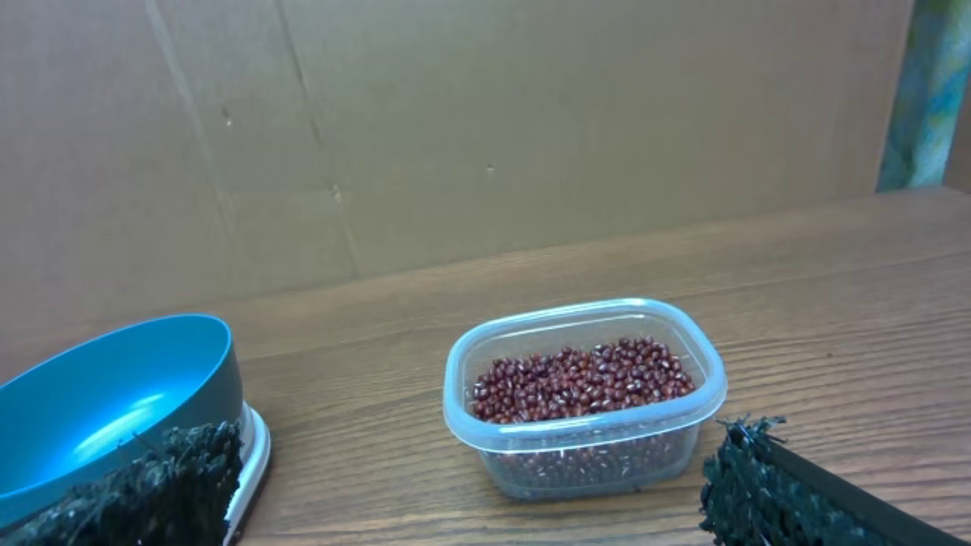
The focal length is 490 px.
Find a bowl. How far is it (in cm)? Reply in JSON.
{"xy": [601, 454], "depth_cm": 26.5}
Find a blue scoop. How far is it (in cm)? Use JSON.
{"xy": [143, 381], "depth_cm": 38.3}
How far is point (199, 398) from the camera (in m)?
0.29
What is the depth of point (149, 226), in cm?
62.5
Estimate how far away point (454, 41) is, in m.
0.54
